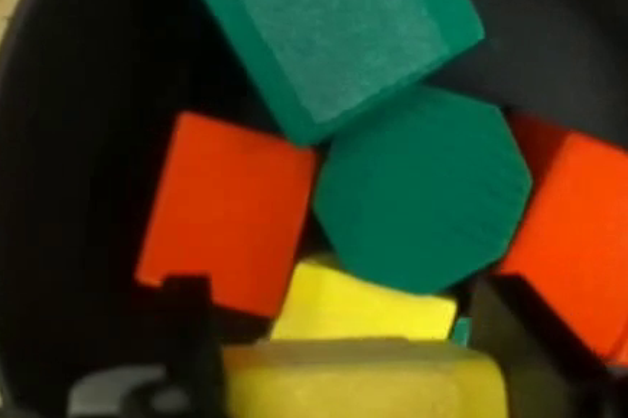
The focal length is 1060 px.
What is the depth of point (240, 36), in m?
0.178
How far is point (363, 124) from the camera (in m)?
0.190
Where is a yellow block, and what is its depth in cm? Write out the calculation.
Location: (341, 309)
Opposite edges: (285, 299), (449, 299)
Apparent size = 449 - 285 = 164 px
Real size ~ 3.1 cm
Distance = focal length * real size / apparent size = 1060 * 3.1 / 164 = 20.0 cm
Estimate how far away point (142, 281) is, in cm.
20.0
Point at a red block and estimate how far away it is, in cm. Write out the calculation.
Location: (231, 201)
Opposite edges: (156, 195), (299, 234)
Apparent size = sqrt((299 - 156)**2 + (234 - 195)**2) = 148 px
Real size ~ 2.8 cm
Distance = focal length * real size / apparent size = 1060 * 2.8 / 148 = 20.1 cm
